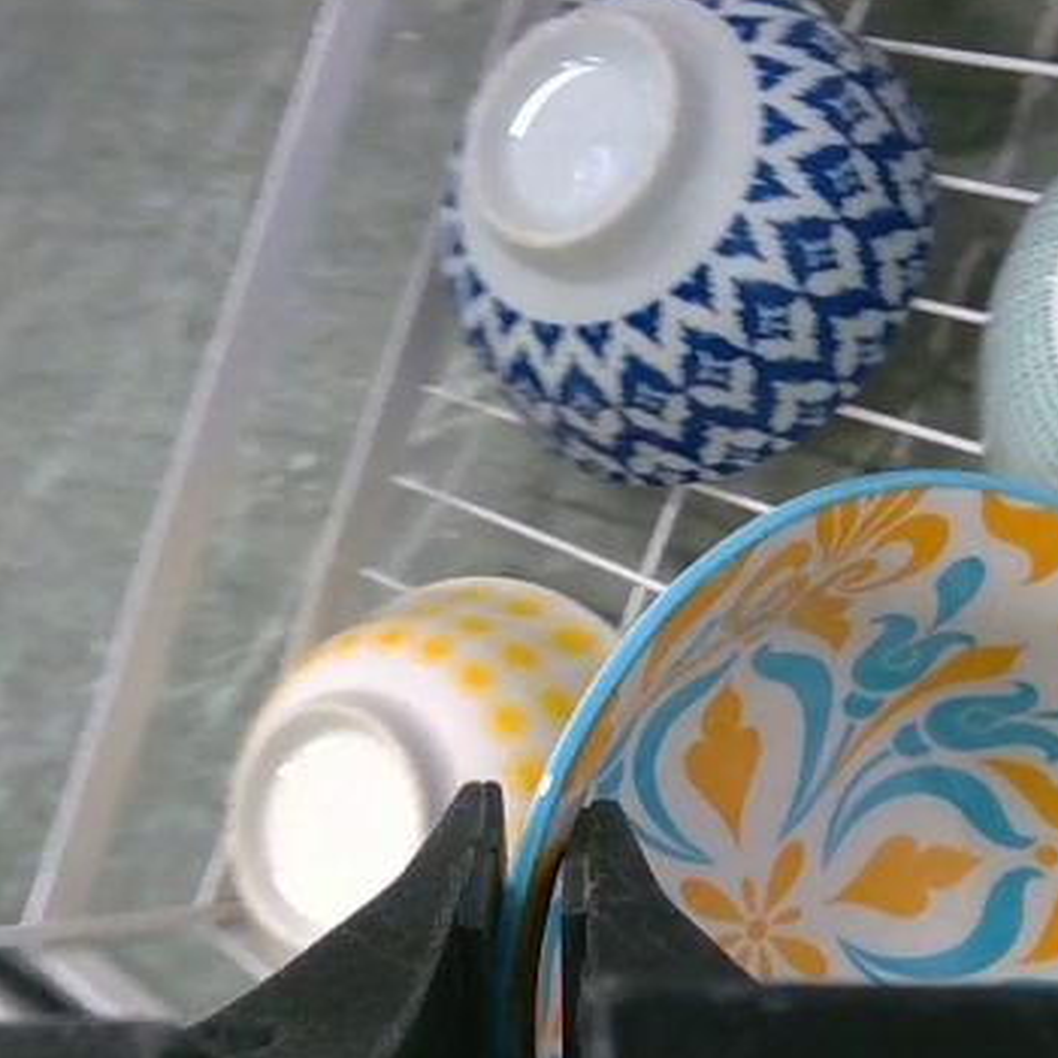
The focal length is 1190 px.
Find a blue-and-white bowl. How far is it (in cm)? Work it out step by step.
Location: (690, 207)
Edges: (508, 395), (861, 42)
Apparent size = sqrt((861 - 508)**2 + (395 - 42)**2) = 499 px
Physical size ~ 10.2 cm
Distance from the camera = focal length * physical size / apparent size = 1190 * 10.2 / 499 = 24.3 cm
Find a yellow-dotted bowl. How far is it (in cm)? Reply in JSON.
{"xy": [448, 690], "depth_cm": 25.0}
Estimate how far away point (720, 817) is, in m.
0.174
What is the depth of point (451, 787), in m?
0.241
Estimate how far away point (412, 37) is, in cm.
38.7
